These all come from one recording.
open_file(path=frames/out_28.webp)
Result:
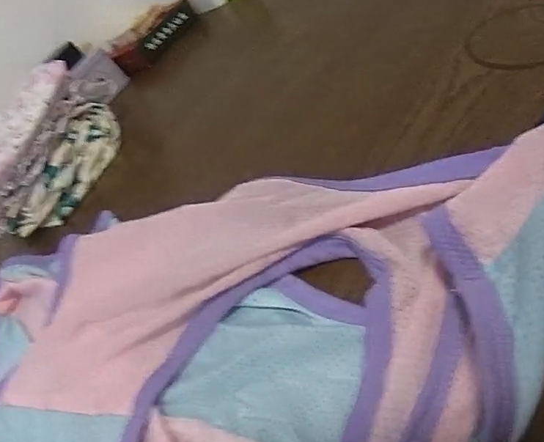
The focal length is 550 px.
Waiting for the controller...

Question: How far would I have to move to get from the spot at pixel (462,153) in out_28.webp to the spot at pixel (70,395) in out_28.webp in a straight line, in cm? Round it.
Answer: 23

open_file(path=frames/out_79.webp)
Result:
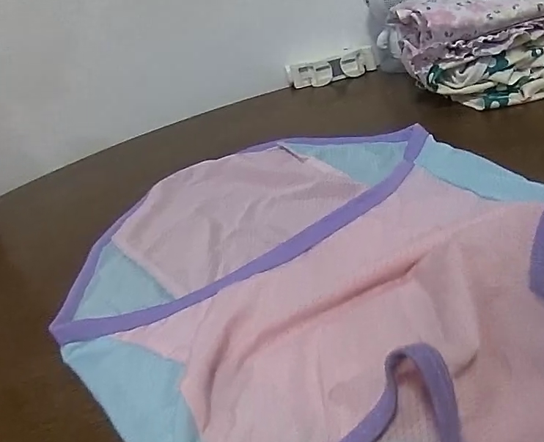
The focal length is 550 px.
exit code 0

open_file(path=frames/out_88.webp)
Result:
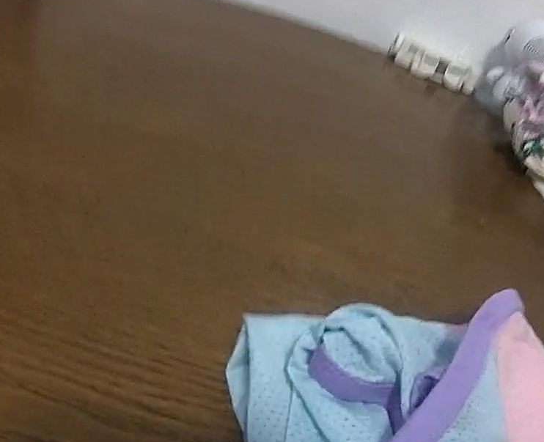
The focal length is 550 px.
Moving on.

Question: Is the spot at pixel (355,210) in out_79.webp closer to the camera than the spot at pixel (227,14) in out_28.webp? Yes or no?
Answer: yes

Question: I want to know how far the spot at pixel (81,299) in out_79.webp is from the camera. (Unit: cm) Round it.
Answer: 35

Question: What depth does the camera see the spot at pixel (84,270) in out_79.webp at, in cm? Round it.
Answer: 38

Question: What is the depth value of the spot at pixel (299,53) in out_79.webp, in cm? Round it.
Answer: 66

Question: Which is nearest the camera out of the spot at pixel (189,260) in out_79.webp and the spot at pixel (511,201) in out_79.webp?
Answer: spot at pixel (511,201) in out_79.webp

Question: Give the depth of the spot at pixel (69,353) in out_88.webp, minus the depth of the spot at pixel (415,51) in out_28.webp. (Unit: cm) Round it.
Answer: -13

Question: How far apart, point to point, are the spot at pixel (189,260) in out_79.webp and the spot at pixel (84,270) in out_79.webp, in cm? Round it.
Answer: 9

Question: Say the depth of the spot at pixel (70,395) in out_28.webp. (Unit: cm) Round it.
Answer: 27

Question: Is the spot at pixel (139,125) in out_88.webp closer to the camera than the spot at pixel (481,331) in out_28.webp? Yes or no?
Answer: no

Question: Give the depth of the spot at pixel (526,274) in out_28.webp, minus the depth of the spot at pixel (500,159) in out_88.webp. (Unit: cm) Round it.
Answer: -33

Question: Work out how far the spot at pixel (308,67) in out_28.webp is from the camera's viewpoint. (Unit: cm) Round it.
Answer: 39

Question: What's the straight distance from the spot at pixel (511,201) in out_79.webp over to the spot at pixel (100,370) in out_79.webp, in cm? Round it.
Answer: 24

